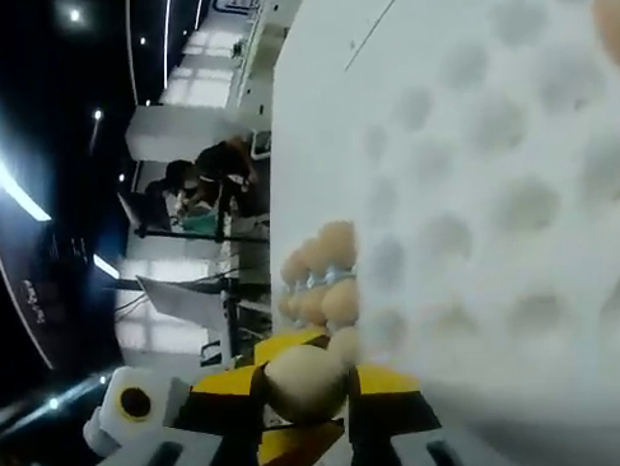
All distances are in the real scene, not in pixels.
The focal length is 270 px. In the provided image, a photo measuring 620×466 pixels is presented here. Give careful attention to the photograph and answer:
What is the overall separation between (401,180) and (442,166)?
0.132ft

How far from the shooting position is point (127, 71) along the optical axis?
10.068 feet

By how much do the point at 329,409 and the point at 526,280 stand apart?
0.107 meters

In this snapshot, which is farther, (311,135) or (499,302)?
(311,135)

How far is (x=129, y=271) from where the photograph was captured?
3.777 m

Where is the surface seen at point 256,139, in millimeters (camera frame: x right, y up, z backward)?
(-408, 723, -1949)

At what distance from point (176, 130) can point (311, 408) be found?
15.481 ft

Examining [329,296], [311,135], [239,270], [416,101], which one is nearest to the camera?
[416,101]

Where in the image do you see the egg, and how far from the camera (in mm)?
(306, 386), 100 mm

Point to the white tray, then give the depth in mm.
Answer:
[325, 274], 281 mm

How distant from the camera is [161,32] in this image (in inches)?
131.85

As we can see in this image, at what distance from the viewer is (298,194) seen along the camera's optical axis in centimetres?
51.2

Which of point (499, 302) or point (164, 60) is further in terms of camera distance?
point (164, 60)

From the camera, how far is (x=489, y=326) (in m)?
0.106

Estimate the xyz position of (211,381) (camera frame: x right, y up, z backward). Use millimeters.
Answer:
(-36, -54, -82)

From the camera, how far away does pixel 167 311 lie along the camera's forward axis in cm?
80.1

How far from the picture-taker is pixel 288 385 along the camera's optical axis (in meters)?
0.101

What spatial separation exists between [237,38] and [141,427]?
262.85 inches

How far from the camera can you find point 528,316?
0.086 metres
